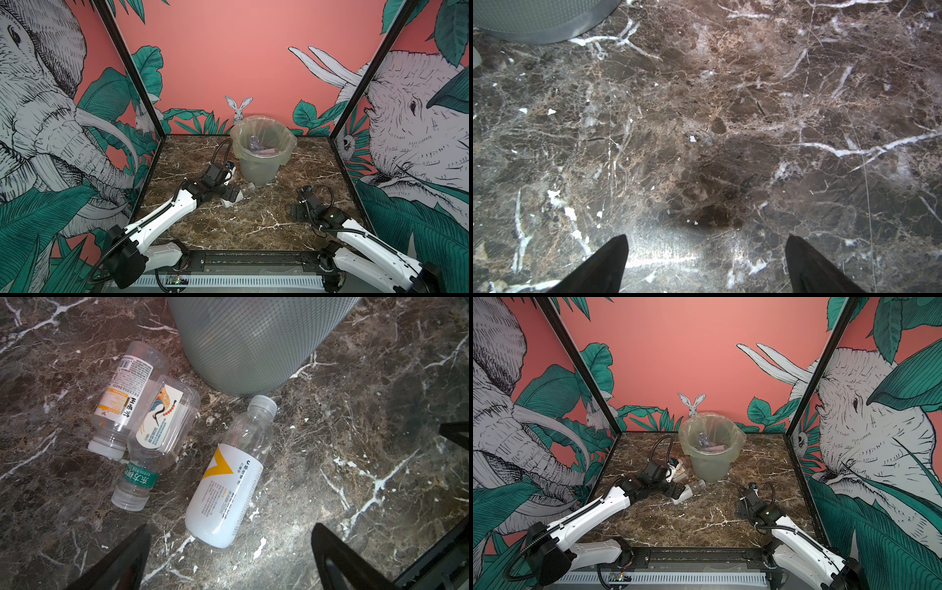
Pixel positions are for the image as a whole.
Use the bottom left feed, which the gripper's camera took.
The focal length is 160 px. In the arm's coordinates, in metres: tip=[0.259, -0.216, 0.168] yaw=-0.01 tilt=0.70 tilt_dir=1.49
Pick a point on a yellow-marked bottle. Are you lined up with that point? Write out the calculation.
Yellow-marked bottle: pixel (228, 474)
Where the gripper would land if lowered straight down: (222, 508)
Gap right in the image ≈ 0.007 m
Gap up in the image ≈ 0.034 m
Image right, in the arm's axes = (cos(yaw), sin(yaw)) = (cos(-0.01), sin(-0.01)) = (1.000, -0.010)
Image up, in the arm's axes = (-sin(yaw), cos(yaw)) = (0.010, 1.000)
Move = gap right × image right + gap up × image up = 0.007 × (1.000, -0.010) + 0.034 × (0.010, 1.000) = (0.007, 0.034) m
Target = tip + move = (0.259, -0.216) + (0.007, 0.034) = (0.266, -0.182) m
Distance to move = √(0.007² + 0.034²) = 0.035 m
Lined up (within 0.02 m)? 0.035 ≥ 0.02, so no
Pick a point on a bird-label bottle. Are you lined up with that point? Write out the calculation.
Bird-label bottle: pixel (156, 434)
Where the gripper would land if lowered straight down: (222, 508)
Gap right in the image ≈ -0.080 m
Gap up in the image ≈ 0.079 m
Image right, in the arm's axes = (cos(yaw), sin(yaw)) = (cos(-0.01), sin(-0.01)) = (1.000, -0.010)
Image up, in the arm's axes = (-sin(yaw), cos(yaw)) = (0.010, 1.000)
Move = gap right × image right + gap up × image up = -0.080 × (1.000, -0.010) + 0.079 × (0.010, 1.000) = (-0.079, 0.080) m
Target = tip + move = (0.259, -0.216) + (-0.079, 0.080) = (0.180, -0.136) m
Distance to move = √((-0.079)² + 0.080²) = 0.112 m
Lined up (within 0.02 m)? 0.112 ≥ 0.02, so no
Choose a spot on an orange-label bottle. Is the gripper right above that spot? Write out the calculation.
Orange-label bottle: pixel (124, 398)
Where the gripper would land if lowered straight down: (222, 508)
Gap right in the image ≈ -0.125 m
Gap up in the image ≈ 0.122 m
Image right, in the arm's axes = (cos(yaw), sin(yaw)) = (cos(-0.01), sin(-0.01)) = (1.000, -0.010)
Image up, in the arm's axes = (-sin(yaw), cos(yaw)) = (0.010, 1.000)
Move = gap right × image right + gap up × image up = -0.125 × (1.000, -0.010) + 0.122 × (0.010, 1.000) = (-0.124, 0.123) m
Target = tip + move = (0.259, -0.216) + (-0.124, 0.123) = (0.135, -0.093) m
Distance to move = √((-0.124)² + 0.123²) = 0.175 m
Lined up (within 0.02 m)? 0.175 ≥ 0.02, so no
